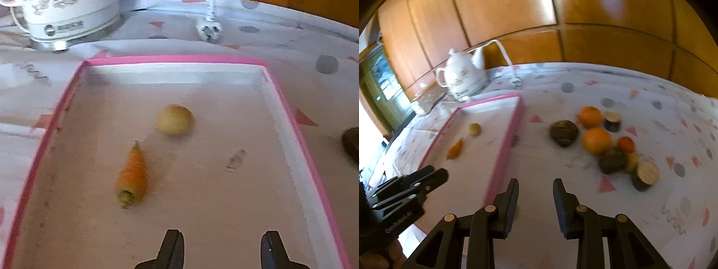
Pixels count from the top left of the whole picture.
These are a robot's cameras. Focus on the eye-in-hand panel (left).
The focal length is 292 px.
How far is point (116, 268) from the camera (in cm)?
15.7
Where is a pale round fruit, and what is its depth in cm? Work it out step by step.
Pixel: (174, 120)
Edges: (156, 121), (194, 121)
Size in pixels = 194 - 156 = 38 px
Actual size ~ 3.1 cm
Depth = focal length * actual size / size in pixels = 292 * 3.1 / 38 = 23.8 cm
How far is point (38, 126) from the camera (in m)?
0.23
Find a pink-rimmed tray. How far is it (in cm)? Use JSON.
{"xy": [270, 146], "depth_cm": 23.8}
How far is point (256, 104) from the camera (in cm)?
27.5
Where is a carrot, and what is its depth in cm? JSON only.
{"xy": [132, 174], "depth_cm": 18.1}
